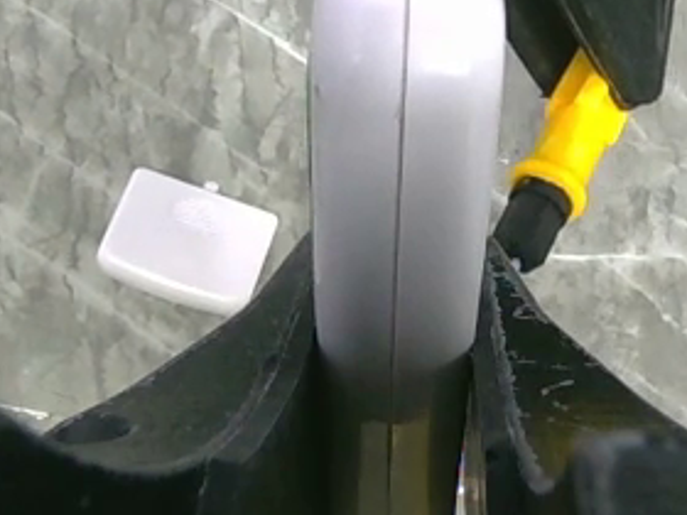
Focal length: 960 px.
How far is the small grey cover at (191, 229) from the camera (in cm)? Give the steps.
True size ~ 3.8 cm
Edge pixels: (165, 297), (209, 185)
Apparent size = sqrt((209 - 165)**2 + (297 - 185)**2) = 120 px
Depth = focal length * true size / apparent size = 960 * 3.8 / 120 = 30.4 cm
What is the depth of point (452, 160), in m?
0.080
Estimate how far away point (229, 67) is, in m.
0.327
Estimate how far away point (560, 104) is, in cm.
23.4
